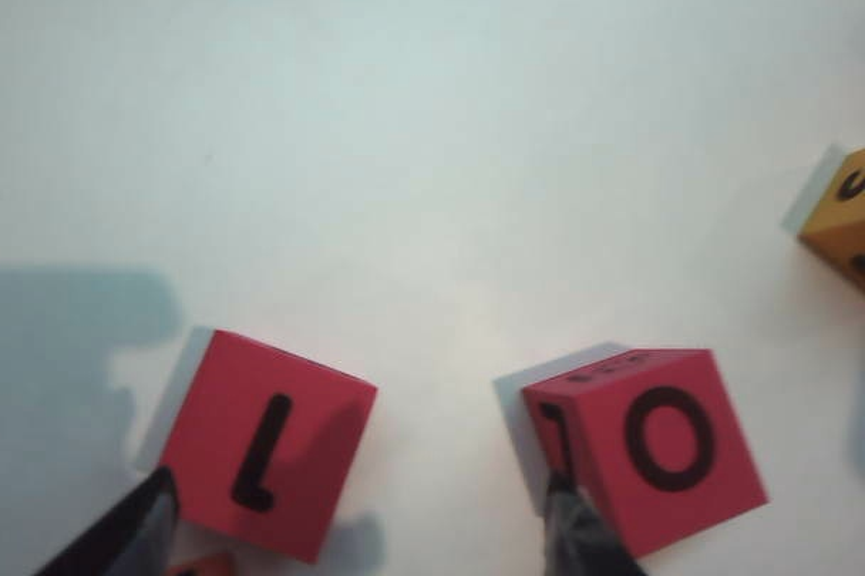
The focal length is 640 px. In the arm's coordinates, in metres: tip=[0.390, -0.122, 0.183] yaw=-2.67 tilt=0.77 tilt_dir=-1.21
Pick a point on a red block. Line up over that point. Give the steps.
Red block: at (265, 434)
Going straight down, the gripper lands at: (350, 451)
Offset right in the picture ~ -0.025 m
Offset up in the picture ~ 0.005 m
Picture right, in the arm's axes = (cos(yaw), sin(yaw)) = (cos(-2.67), sin(-2.67)) = (-0.891, -0.454)
Picture up, in the arm's axes = (-sin(yaw), cos(yaw)) = (0.454, -0.891)
Move = offset right * picture right + offset up * picture up = -0.025 * (-0.891, -0.454) + 0.005 * (0.454, -0.891) = (0.025, 0.007) m
Target = tip + move = (0.390, -0.122) + (0.025, 0.007) = (0.415, -0.115) m
Distance to move = sqrt(0.025**2 + 0.007**2) = 0.026 m
Lined up already (within 0.02 m)? 0.026 >= 0.02, so no
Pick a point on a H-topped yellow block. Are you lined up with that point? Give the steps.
H-topped yellow block: at (834, 228)
Going straight down, the gripper lands at: (350, 451)
Offset right in the picture ~ 0.197 m
Offset up in the picture ~ 0.089 m
Picture right, in the arm's axes = (cos(yaw), sin(yaw)) = (cos(-2.67), sin(-2.67)) = (-0.891, -0.454)
Picture up, in the arm's axes = (-sin(yaw), cos(yaw)) = (0.454, -0.891)
Move = offset right * picture right + offset up * picture up = 0.197 * (-0.891, -0.454) + 0.089 * (0.454, -0.891) = (-0.135, -0.169) m
Target = tip + move = (0.390, -0.122) + (-0.135, -0.169) = (0.255, -0.291) m
Distance to move = sqrt((-0.135)**2 + (-0.169)**2) = 0.216 m
Lined up (within 0.02 m)? 0.216 >= 0.02, so no
